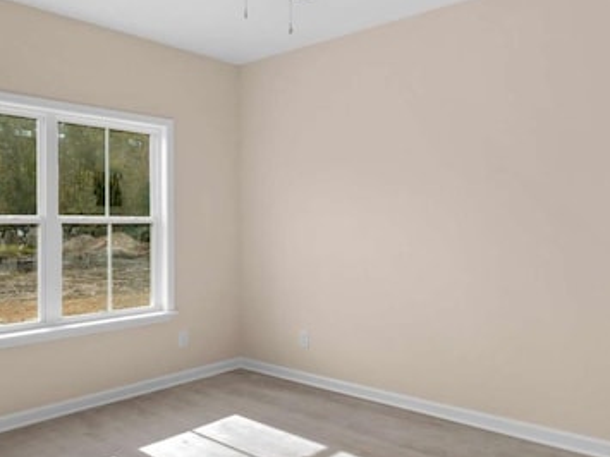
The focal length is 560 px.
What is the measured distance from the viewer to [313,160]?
4498 mm

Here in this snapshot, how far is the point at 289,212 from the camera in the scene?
4.68 metres

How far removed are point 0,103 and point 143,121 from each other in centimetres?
104

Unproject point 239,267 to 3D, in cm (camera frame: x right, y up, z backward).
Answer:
(-60, -35, -507)

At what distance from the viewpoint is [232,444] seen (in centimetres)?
327

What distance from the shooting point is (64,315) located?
153 inches

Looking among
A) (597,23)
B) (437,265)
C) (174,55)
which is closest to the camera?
(597,23)

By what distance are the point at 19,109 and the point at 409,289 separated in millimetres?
2900

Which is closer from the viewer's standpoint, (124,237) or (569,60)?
(569,60)

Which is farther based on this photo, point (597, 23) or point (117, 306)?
point (117, 306)

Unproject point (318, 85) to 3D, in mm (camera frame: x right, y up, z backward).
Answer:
(106, 1154, -4458)

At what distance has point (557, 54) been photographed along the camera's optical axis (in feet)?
10.7

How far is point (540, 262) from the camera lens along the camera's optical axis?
3.35m

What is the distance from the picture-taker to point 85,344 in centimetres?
391

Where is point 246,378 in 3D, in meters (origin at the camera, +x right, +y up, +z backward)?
(-0.49, -1.25, -4.64)

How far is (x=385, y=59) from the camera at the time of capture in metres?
4.04

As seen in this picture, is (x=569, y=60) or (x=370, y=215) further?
(x=370, y=215)

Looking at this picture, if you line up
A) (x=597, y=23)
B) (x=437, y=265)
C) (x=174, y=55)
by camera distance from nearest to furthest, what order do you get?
(x=597, y=23) → (x=437, y=265) → (x=174, y=55)

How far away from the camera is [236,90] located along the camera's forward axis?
5040 millimetres

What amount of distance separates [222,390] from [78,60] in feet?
8.71

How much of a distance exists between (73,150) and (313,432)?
8.38ft

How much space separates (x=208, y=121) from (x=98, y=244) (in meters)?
1.44

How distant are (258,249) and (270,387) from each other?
1197 millimetres
